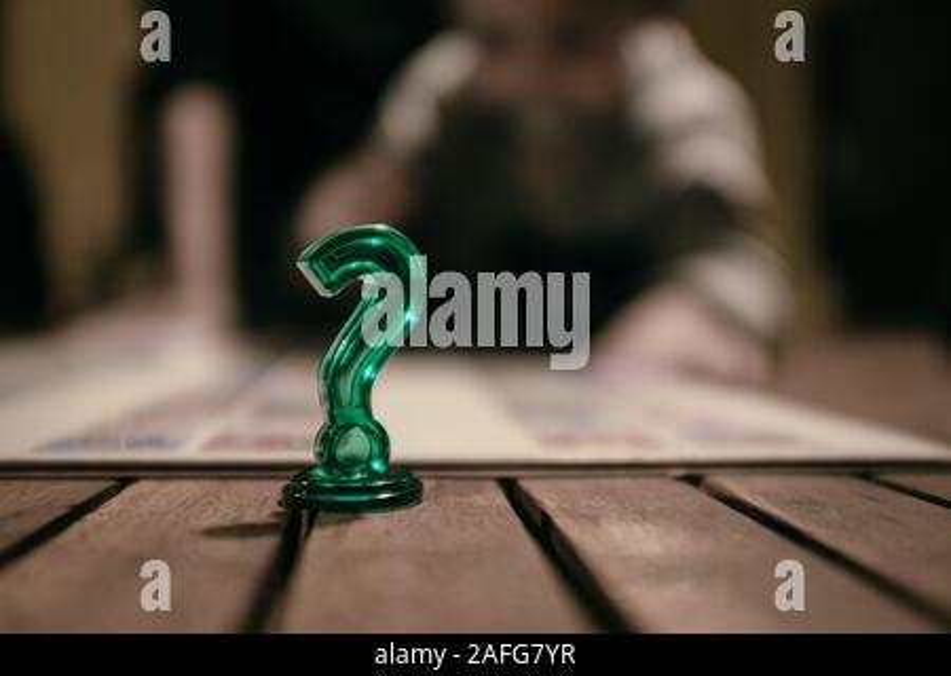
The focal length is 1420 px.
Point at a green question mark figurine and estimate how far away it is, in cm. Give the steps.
Location: (356, 377)
Edges: (347, 510), (368, 227)
Size in the image = sqrt((368 - 347)^2 + (510 - 227)^2) = 284 px
True size ≈ 4.5 cm
Distance from the camera = focal length * true size / size in the image = 1420 * 4.5 / 284 = 22.5 cm
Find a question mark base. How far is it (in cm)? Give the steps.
Location: (351, 491)
Edges: (282, 495), (421, 491)
Size in the image = sqrt((421 - 282)^2 + (495 - 491)^2) = 139 px
True size ≈ 2.2 cm
Distance from the camera = focal length * true size / size in the image = 1420 * 2.2 / 139 = 22.5 cm
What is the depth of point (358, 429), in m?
0.225
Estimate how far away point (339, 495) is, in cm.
21.9
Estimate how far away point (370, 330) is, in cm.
22.2
